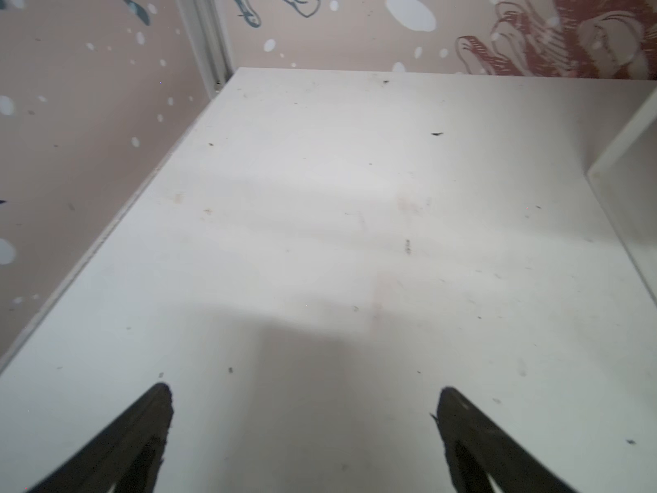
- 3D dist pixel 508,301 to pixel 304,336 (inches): 5.0
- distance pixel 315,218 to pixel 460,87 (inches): 9.5
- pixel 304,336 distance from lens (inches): 6.7
